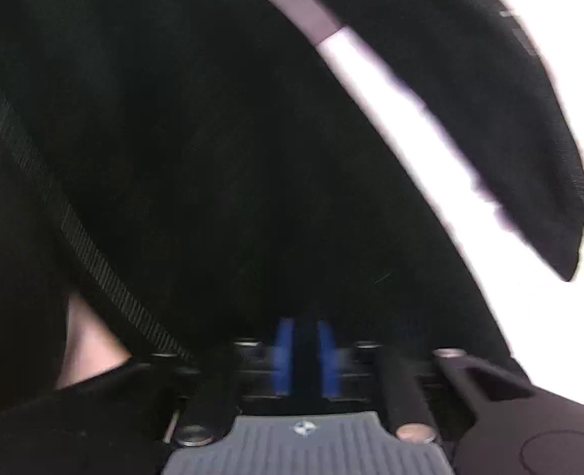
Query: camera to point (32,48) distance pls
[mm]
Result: 179
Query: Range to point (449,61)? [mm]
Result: 236
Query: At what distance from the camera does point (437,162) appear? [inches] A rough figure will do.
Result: 9
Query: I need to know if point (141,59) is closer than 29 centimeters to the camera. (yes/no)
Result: yes
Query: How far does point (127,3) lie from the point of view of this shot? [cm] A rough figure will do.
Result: 19
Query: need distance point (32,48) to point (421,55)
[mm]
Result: 271
